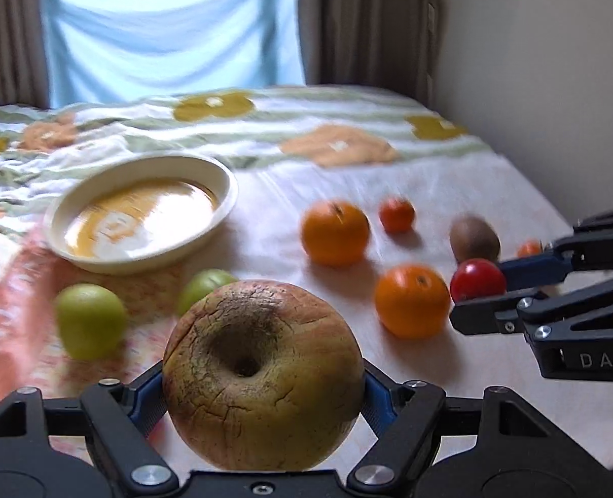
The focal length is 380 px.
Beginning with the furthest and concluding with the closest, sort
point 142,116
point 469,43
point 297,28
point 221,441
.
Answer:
point 297,28 > point 469,43 > point 142,116 > point 221,441

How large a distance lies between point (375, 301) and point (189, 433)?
0.19 meters

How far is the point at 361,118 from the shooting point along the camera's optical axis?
112.2cm

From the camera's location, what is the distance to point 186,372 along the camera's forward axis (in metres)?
0.10

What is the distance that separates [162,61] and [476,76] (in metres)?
1.26

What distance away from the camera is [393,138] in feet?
3.34

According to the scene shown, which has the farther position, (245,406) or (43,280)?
(43,280)

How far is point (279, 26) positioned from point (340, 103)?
591mm

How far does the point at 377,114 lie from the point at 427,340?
1.03 metres

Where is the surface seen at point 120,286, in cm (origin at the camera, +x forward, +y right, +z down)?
(29.5, -15.9, 3.1)

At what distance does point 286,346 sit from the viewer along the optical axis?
0.11m

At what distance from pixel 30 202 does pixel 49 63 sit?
3.211 feet

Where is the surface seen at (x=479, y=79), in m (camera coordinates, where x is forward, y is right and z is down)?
(1.154, 0.629, -0.609)

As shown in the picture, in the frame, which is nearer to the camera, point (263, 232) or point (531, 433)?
point (531, 433)

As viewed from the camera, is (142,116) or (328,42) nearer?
(142,116)

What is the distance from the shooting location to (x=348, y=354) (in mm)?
113

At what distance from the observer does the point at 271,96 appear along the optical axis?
1.18 m

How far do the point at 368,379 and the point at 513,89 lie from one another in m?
1.23

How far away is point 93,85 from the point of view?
4.532 ft

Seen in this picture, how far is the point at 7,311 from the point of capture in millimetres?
251

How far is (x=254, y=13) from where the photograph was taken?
1.39 meters

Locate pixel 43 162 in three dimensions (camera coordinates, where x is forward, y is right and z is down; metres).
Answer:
(0.902, -0.766, -0.277)

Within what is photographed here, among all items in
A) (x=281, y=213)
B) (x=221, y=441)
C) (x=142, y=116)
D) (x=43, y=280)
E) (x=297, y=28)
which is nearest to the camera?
(x=221, y=441)
